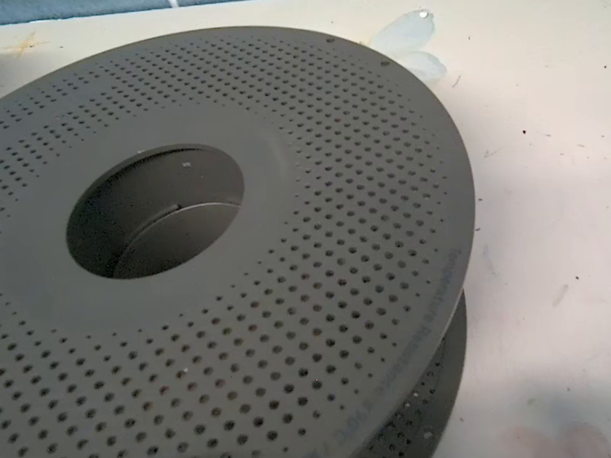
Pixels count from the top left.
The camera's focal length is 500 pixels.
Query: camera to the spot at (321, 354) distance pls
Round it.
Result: About 0.12m
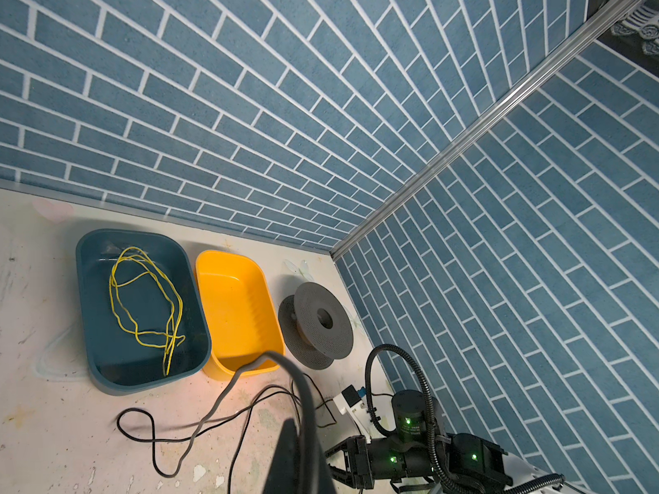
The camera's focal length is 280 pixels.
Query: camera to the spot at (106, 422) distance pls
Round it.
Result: About 0.32m
